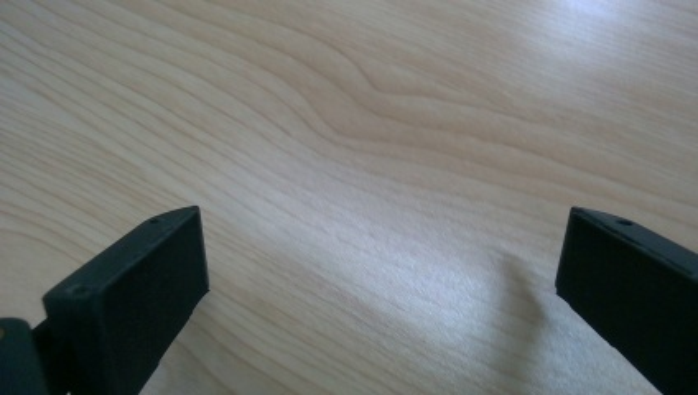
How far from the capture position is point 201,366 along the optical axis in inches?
4.04

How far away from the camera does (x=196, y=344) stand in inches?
4.13

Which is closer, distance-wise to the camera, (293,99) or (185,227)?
(185,227)

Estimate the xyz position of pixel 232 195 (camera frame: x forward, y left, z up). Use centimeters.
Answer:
(12.5, 4.0, 0.1)

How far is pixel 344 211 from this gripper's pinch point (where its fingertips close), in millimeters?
14

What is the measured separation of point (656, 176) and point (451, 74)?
0.081 meters

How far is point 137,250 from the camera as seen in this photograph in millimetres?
64

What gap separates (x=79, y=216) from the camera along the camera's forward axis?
0.122 metres

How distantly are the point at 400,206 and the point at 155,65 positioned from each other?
0.119 m

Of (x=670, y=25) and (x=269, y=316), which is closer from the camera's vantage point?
(x=269, y=316)

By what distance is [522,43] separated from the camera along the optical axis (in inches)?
5.90

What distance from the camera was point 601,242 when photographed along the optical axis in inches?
2.91

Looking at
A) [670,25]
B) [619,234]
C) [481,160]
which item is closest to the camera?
[619,234]

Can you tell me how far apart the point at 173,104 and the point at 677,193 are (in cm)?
18.7

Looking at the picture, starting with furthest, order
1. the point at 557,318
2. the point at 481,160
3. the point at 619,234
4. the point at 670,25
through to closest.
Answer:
the point at 670,25 → the point at 481,160 → the point at 557,318 → the point at 619,234

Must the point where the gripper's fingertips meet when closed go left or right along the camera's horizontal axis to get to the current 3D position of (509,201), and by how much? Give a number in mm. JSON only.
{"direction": "right", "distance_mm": 46}

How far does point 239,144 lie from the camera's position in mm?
133

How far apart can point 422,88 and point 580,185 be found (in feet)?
0.220

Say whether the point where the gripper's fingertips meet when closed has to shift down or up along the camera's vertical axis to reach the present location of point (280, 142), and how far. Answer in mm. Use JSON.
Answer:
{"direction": "up", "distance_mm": 27}

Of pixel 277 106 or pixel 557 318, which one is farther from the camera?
pixel 277 106

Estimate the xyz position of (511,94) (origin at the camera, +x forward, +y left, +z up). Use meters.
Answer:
(0.140, -0.064, 0.040)

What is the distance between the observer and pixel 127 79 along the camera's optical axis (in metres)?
0.147

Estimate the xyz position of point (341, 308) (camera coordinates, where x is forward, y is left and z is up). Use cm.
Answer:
(10.9, 0.2, -3.4)

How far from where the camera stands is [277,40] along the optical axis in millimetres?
154

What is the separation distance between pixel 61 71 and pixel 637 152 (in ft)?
0.753

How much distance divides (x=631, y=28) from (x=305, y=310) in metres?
0.176

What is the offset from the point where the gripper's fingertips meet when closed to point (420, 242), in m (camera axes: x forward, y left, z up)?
(0.004, -0.015, -0.008)
